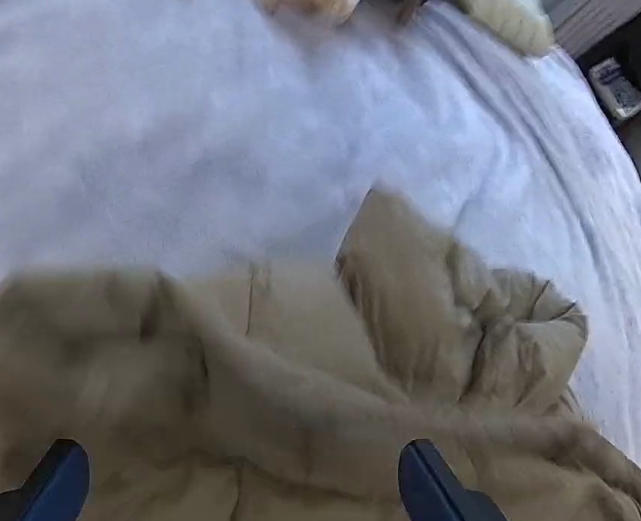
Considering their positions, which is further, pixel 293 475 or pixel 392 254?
pixel 392 254

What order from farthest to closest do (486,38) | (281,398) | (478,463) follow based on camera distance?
1. (486,38)
2. (478,463)
3. (281,398)

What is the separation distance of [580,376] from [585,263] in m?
0.211

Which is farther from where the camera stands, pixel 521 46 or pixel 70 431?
pixel 521 46

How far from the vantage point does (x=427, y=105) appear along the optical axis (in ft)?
1.808

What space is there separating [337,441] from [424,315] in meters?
0.095

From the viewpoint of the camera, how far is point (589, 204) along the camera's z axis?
731 mm

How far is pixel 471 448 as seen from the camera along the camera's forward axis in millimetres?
270

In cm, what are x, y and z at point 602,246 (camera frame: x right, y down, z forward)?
(47.3, -3.7, 68.1)

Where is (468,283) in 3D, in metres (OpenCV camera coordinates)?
(0.109, 0.015, 0.332)

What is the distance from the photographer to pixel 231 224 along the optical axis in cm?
31.9

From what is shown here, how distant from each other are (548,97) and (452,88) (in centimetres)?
43.5

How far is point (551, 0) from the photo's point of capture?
1.508 m

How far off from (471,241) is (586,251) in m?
0.308

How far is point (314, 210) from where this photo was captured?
366mm

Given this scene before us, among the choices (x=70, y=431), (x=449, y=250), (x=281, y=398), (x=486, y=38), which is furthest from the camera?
(x=486, y=38)

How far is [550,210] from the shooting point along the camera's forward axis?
61.1cm

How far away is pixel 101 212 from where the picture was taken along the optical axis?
0.273 meters

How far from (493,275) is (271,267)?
0.212m

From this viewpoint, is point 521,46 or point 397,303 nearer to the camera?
point 397,303

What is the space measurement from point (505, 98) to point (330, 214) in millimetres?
518

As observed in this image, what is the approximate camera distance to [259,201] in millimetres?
341

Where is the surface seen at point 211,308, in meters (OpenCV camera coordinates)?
(-0.055, 0.024, 0.231)
